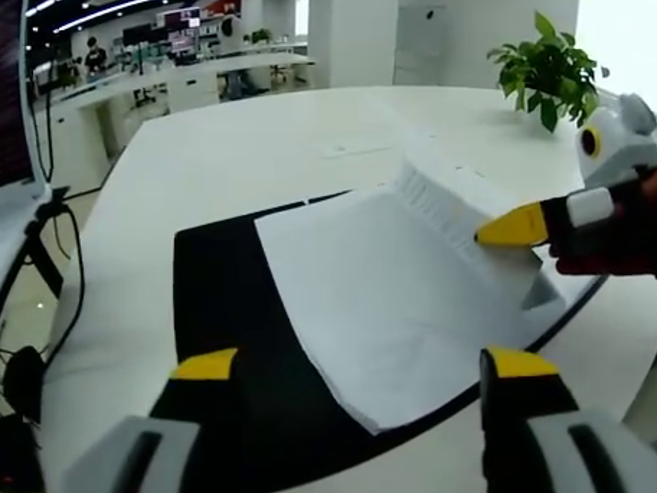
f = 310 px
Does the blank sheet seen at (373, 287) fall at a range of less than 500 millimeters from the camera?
Yes
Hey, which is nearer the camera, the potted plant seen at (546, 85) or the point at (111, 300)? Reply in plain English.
Looking at the potted plant seen at (546, 85) and the point at (111, 300), the camera sits closer to the point at (111, 300).
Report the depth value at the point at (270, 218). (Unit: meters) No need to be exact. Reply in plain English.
From the viewpoint of this photo, the point at (270, 218) is 0.39 meters away.
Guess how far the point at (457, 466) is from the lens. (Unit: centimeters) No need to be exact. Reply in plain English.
The point at (457, 466) appears at a camera distance of 16 centimeters.
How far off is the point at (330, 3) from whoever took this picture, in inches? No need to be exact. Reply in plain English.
The camera is separated from the point at (330, 3) by 83 inches.
